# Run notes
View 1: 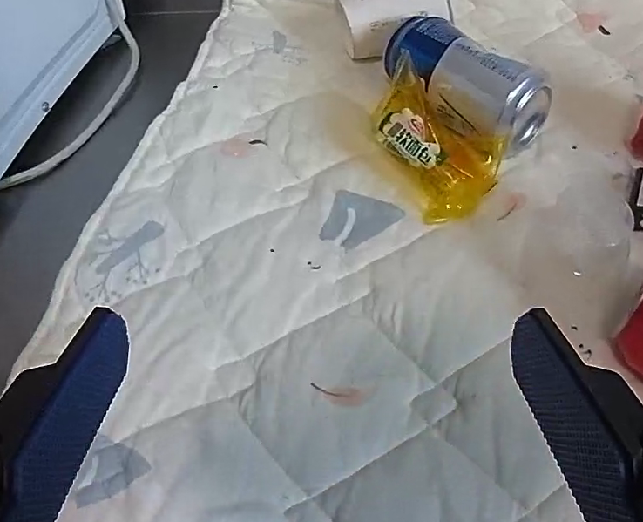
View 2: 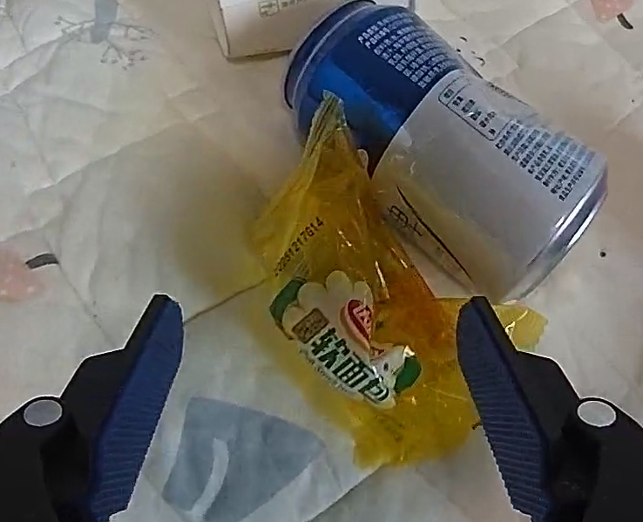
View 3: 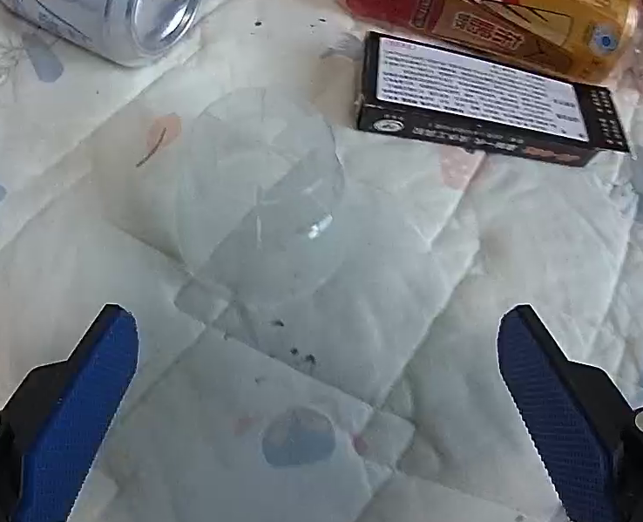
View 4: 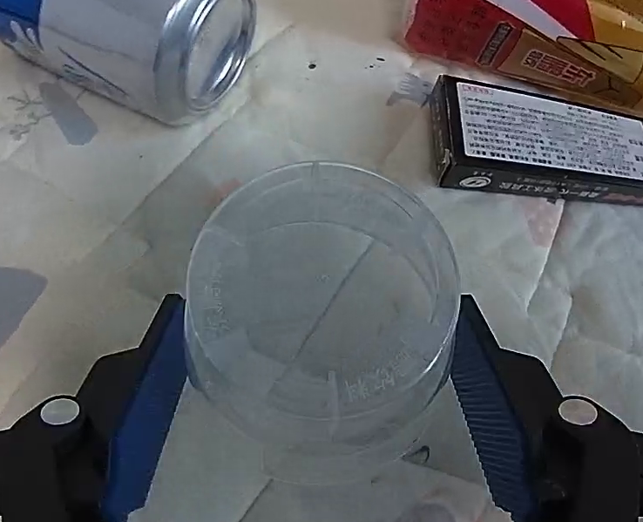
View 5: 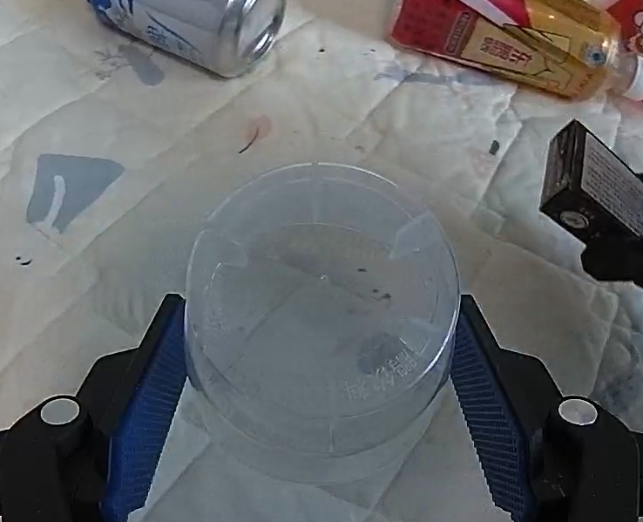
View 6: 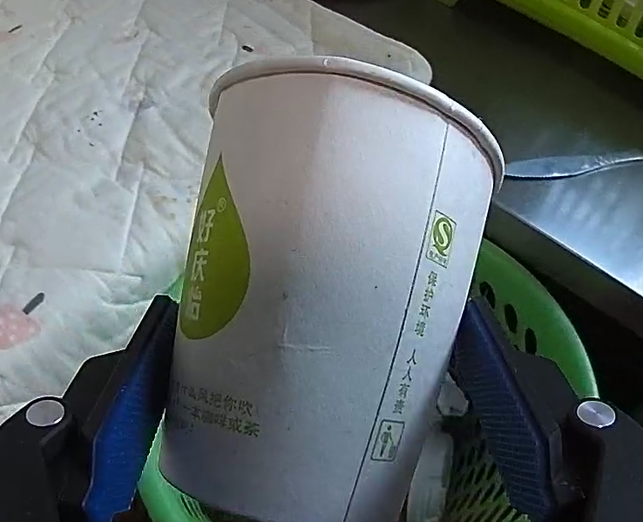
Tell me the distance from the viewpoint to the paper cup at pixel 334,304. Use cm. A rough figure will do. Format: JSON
{"value_cm": 9}
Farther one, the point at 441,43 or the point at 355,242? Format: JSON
{"value": "point at 441,43"}
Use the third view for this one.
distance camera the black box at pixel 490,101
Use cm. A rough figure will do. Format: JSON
{"value_cm": 21}
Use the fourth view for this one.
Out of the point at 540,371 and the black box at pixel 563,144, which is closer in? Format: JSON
{"value": "point at 540,371"}
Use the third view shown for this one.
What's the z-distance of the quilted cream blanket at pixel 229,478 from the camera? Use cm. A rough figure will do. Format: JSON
{"value_cm": 16}
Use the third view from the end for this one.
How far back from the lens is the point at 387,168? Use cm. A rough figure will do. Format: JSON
{"value_cm": 20}
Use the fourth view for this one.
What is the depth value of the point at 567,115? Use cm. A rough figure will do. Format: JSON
{"value_cm": 20}
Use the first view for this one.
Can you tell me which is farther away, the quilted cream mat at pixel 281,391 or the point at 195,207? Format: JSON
{"value": "point at 195,207"}
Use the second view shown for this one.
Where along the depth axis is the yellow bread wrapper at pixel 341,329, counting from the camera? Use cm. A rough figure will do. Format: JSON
{"value_cm": 13}
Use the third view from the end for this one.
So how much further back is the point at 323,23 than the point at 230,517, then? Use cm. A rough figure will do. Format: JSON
{"value_cm": 10}
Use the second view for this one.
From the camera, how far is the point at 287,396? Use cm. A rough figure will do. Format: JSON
{"value_cm": 17}
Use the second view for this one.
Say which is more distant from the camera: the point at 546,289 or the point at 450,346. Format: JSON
{"value": "point at 546,289"}
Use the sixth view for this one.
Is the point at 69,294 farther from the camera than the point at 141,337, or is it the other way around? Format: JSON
{"value": "point at 69,294"}
